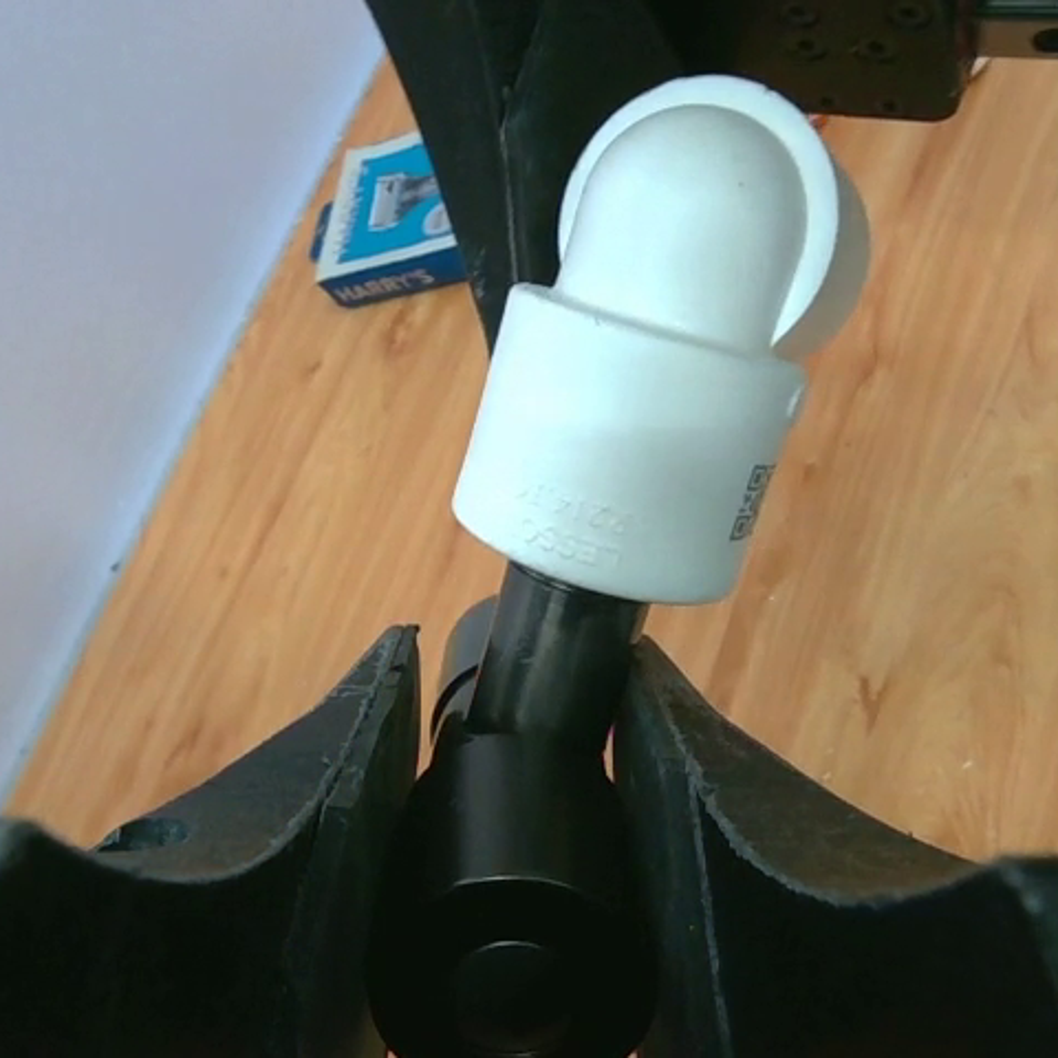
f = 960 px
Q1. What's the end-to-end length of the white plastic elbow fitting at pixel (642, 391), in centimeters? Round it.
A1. About 6 cm

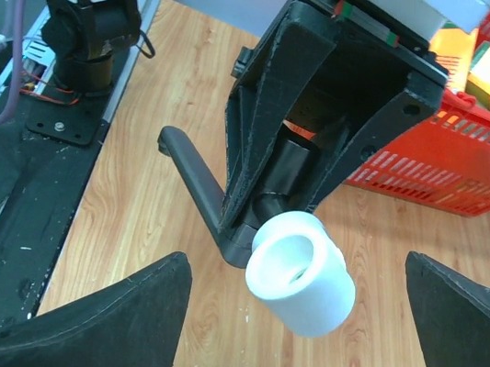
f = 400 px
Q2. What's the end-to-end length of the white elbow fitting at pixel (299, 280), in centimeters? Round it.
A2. About 6 cm

